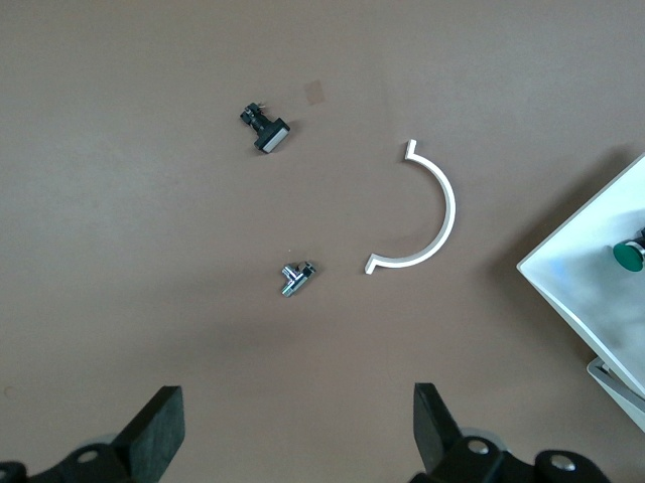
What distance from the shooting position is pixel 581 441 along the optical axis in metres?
0.602

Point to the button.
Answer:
(632,256)

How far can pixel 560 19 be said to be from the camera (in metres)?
0.500

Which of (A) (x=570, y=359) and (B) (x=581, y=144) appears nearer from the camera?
(B) (x=581, y=144)

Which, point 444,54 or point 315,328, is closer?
point 444,54

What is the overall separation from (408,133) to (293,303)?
0.295 metres

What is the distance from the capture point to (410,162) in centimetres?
54.3

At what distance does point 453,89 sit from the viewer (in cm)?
52.3

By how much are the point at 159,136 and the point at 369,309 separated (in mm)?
394

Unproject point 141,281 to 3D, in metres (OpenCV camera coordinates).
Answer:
(-0.282, 0.054, 0.595)

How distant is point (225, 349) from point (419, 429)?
20.23 inches

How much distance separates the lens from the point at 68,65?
0.545 m

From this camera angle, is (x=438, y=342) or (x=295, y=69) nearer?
(x=295, y=69)

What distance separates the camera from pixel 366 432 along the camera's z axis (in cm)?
61.9

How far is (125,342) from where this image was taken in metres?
0.615

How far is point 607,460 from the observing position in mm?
605

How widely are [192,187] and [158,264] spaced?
12.9 cm

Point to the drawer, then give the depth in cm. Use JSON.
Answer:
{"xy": [595, 292], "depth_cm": 52.4}

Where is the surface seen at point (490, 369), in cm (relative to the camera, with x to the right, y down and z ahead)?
(25.0, 18.8, 58.9)
